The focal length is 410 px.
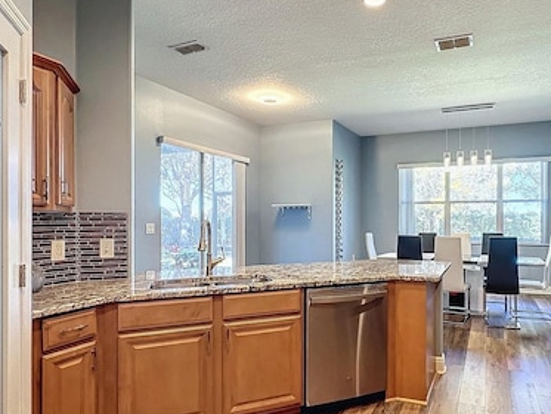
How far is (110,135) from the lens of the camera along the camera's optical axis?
2.82m

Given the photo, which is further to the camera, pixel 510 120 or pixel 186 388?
pixel 510 120

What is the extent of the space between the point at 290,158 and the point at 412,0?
157 inches

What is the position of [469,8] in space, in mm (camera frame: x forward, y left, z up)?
(2905, -1449, 1481)

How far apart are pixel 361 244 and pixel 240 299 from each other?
18.5ft

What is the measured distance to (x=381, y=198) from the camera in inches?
302

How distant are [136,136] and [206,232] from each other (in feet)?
7.18

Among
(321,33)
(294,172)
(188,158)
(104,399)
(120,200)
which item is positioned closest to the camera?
(104,399)

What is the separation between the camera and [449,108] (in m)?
5.60

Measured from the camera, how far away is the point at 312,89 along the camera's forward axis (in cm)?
508

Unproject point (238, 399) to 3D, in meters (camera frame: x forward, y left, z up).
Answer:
(2.48, 0.20, -1.14)

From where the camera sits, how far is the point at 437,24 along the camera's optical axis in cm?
320

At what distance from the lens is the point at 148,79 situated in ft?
15.9

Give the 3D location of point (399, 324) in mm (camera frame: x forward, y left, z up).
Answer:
(2767, -880, -827)

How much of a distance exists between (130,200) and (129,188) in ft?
0.25

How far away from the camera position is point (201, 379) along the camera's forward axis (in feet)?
7.94

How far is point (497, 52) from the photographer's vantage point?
11.9ft

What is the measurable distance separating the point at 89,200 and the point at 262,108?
3589mm

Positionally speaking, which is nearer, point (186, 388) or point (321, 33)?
point (186, 388)

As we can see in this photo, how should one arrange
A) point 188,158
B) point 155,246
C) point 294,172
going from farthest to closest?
point 294,172, point 188,158, point 155,246

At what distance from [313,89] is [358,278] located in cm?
306

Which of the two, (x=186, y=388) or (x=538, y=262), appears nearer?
(x=186, y=388)

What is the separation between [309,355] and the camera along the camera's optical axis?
2602 mm
